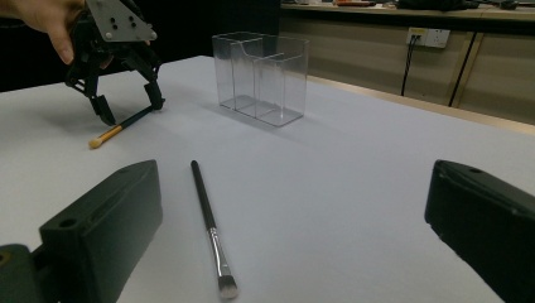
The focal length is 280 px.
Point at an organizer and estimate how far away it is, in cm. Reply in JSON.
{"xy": [260, 59], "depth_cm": 32.5}
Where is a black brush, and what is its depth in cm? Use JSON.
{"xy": [225, 279], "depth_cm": 16.5}
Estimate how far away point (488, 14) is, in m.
1.096
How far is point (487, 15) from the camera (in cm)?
110.0
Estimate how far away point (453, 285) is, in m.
0.165
